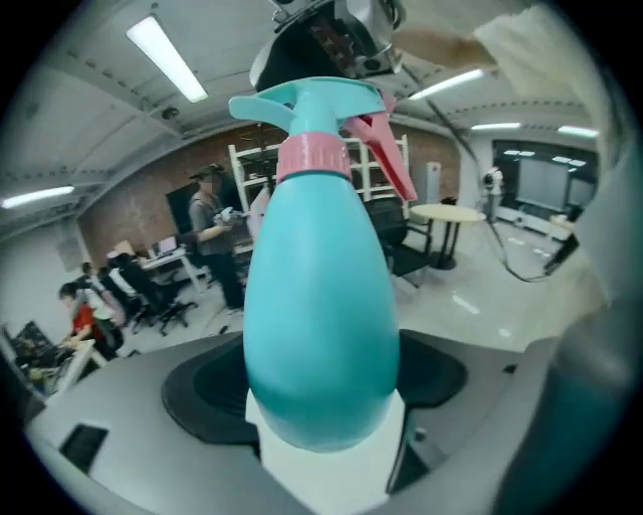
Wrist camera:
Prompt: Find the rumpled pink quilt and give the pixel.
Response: Not in frame.

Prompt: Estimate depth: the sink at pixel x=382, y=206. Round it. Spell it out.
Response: Sink not visible.

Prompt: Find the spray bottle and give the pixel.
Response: x=322, y=303

